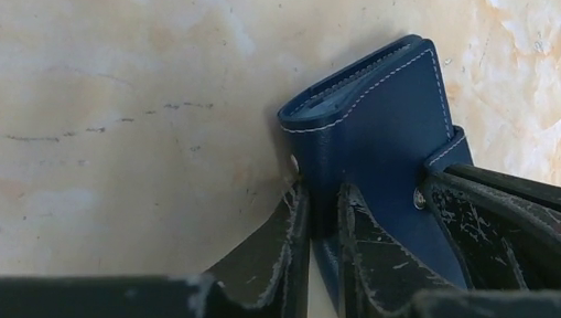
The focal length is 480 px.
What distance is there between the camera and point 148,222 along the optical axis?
12.6 cm

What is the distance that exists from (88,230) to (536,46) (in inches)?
9.32

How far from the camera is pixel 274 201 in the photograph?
0.403ft

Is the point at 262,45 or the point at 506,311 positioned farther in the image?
the point at 262,45

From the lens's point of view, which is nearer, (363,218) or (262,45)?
(363,218)

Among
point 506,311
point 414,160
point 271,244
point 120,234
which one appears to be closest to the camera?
point 506,311

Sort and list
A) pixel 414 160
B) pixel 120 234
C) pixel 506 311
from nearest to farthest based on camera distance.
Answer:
1. pixel 506 311
2. pixel 120 234
3. pixel 414 160

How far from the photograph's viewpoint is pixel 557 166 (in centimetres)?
27.3

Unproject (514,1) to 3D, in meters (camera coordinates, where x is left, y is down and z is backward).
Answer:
(-0.118, -0.079, -0.226)

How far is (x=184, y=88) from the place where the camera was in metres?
0.128

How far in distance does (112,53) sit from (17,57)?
0.020 meters

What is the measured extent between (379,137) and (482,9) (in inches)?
4.14

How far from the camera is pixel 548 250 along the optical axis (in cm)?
11.2

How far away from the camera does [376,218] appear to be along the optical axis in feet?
0.355

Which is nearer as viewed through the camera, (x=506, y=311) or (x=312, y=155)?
(x=506, y=311)

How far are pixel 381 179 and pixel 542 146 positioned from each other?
158 millimetres

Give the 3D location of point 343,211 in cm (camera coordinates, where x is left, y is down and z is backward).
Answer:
(-1.6, 1.3, -12.3)

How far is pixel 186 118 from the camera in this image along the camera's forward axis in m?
0.129

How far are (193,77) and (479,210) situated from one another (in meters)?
0.090

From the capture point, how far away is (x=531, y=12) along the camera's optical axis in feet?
0.779

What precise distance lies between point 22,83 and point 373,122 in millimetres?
94

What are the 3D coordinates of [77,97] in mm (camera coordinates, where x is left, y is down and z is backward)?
(46, -14, -113)

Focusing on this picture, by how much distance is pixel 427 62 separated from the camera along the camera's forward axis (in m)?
0.161
